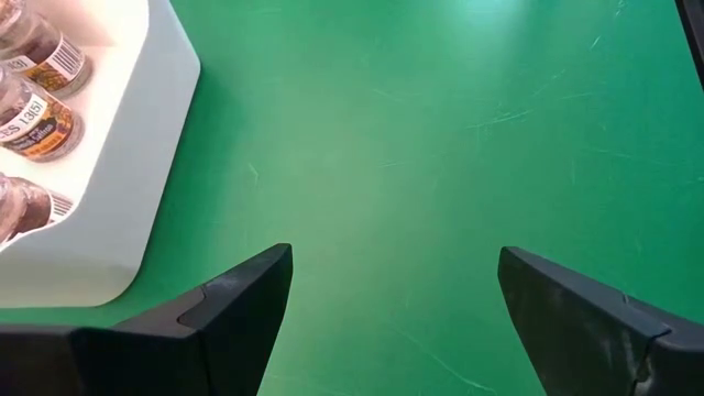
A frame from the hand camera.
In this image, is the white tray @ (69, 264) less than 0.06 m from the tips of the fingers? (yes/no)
No.

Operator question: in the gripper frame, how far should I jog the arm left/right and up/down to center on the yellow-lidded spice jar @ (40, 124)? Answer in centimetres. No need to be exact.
The alignment correction needed for the yellow-lidded spice jar @ (40, 124) in the gripper frame is 19 cm left and 3 cm up.

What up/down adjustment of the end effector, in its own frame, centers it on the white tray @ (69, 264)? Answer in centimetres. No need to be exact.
The up/down offset of the white tray @ (69, 264) from the tool axis, in the gripper frame, is 2 cm down.

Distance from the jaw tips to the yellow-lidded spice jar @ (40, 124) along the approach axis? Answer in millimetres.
The yellow-lidded spice jar @ (40, 124) is 107 mm ahead.

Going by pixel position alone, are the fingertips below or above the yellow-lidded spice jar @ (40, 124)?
The fingertips appear below the yellow-lidded spice jar @ (40, 124) in the photo.

